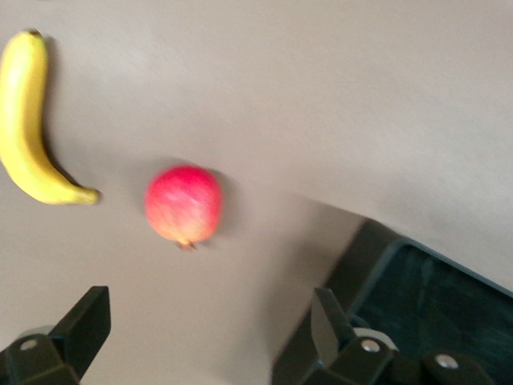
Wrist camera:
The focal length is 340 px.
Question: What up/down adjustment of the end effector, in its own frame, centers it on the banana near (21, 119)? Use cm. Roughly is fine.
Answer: up: 10 cm

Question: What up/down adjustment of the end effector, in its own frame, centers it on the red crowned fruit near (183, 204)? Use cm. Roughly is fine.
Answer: up: 2 cm

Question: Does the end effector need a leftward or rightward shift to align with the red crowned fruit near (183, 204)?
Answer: left

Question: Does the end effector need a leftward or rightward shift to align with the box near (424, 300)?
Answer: right

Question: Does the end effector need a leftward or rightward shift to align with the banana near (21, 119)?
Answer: left

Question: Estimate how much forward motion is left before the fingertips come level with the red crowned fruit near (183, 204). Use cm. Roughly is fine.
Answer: approximately 15 cm

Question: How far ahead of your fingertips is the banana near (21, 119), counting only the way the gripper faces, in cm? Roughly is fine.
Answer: approximately 20 cm

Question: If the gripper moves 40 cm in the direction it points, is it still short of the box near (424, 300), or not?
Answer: no

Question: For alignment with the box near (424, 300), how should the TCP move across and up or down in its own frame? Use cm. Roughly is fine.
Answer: right: 23 cm / down: 10 cm

